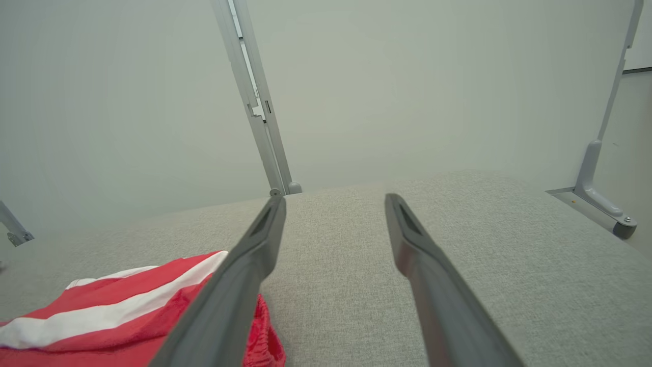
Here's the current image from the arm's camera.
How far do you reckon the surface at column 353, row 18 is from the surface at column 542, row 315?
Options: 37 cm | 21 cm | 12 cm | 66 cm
66 cm
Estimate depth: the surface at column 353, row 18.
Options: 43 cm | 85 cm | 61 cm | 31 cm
61 cm
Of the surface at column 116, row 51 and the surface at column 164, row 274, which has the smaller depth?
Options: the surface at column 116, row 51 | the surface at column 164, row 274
the surface at column 164, row 274
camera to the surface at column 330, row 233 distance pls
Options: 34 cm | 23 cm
34 cm
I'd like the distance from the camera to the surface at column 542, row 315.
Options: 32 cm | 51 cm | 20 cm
20 cm
